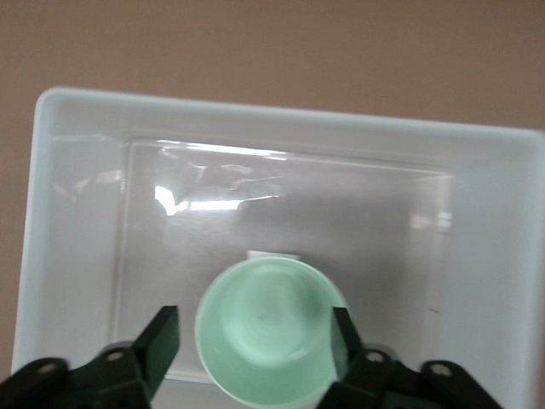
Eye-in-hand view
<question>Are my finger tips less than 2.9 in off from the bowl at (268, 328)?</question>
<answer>no</answer>
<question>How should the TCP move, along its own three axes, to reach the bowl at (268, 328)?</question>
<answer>0.2 in to the right, 2.4 in down, 5.3 in forward</answer>
